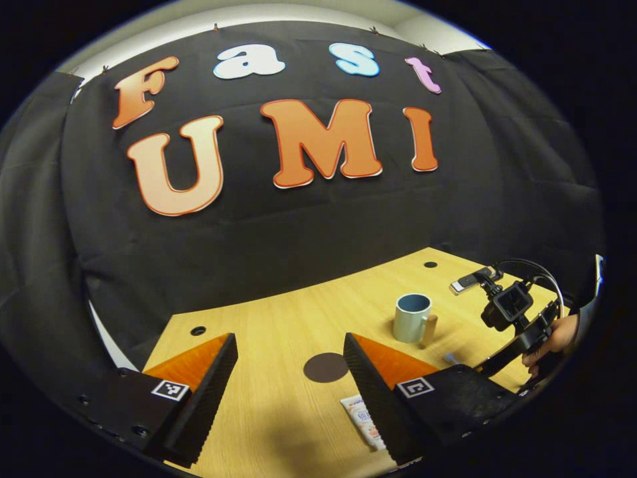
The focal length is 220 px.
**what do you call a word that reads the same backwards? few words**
It's called a palindrome.

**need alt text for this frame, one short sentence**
Fisheye view of a gripper over a wooden table with a mug, facing a black curtain with colourful letters.

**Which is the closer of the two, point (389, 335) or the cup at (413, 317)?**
The cup at (413, 317).

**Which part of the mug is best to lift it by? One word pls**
Handle

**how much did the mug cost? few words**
Can't tell from the photo.

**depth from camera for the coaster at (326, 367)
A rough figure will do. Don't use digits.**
Forty-one centimetres.

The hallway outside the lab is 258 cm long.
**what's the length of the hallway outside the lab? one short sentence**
The hallway outside the lab is 258 cm long.

